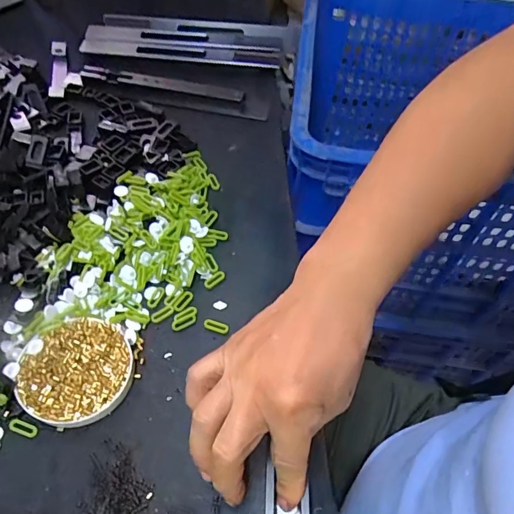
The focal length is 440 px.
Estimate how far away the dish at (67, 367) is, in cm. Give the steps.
Opposite edges: (16, 374), (134, 374)
True size: about 8.0 cm
Size in the image = 134 - 16 = 118 px
Distance = focal length * true size / size in the image = 440 * 8.0 / 118 = 29.8 cm
